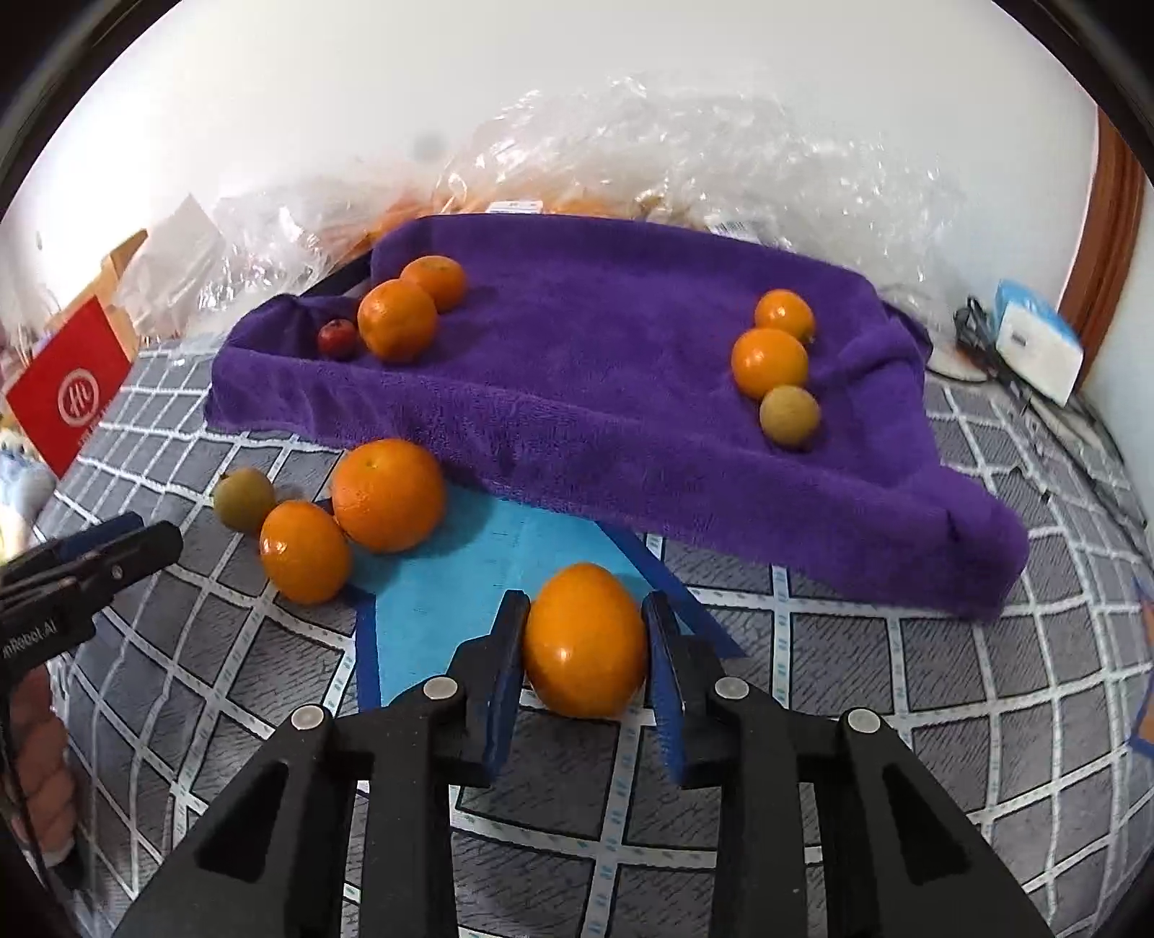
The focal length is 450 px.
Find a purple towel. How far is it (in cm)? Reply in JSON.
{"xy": [614, 376], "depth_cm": 19.0}
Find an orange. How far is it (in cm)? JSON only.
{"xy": [585, 643], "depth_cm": 9.4}
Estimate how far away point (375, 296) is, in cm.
18.1
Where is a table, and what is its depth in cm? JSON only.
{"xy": [830, 650], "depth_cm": 11.5}
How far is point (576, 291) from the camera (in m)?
0.248
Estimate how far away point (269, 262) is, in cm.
26.7
